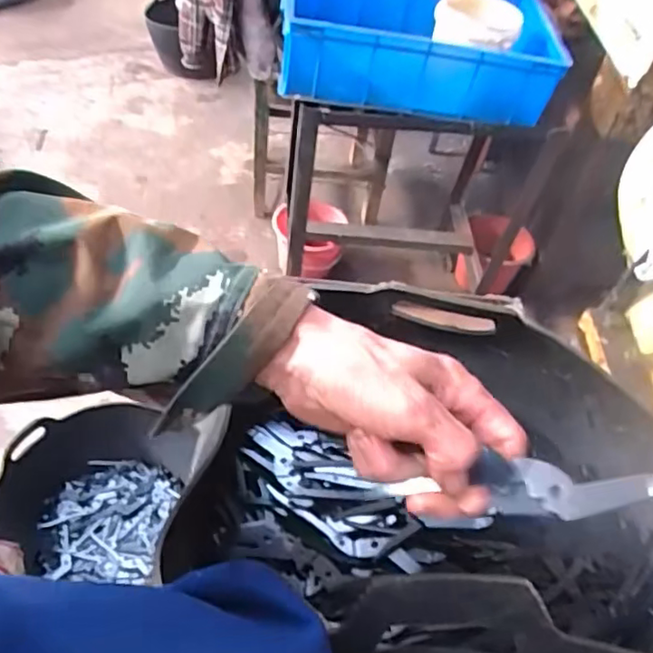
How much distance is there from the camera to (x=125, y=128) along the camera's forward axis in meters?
2.49

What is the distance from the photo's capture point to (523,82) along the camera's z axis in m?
1.16

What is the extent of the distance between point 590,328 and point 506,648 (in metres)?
0.46

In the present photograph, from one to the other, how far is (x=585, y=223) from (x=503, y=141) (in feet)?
1.25

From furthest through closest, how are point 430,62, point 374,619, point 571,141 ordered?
point 571,141
point 430,62
point 374,619

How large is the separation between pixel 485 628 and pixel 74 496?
102.5cm

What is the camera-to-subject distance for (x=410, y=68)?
44.97 inches

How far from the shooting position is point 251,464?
0.56 m

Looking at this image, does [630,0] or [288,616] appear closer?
[288,616]

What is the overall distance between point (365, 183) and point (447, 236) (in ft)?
1.22

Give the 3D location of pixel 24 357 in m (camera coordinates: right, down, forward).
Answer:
(-0.163, 0.017, 0.321)

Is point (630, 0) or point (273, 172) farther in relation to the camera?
point (273, 172)

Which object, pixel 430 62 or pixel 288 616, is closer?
pixel 288 616

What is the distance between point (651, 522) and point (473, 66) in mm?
889

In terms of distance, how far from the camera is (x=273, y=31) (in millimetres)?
1477

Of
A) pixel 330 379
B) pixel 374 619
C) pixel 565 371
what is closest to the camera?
pixel 330 379

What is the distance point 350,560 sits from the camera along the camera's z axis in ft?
1.53

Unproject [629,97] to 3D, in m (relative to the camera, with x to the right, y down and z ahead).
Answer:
(0.660, -0.499, 1.356)

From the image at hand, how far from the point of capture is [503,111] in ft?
3.99

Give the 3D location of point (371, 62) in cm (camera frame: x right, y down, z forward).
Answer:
(8.3, -48.8, 113.8)

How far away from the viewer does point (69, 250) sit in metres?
0.30

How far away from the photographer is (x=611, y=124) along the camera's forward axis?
56.04 inches

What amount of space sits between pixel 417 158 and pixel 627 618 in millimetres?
2170
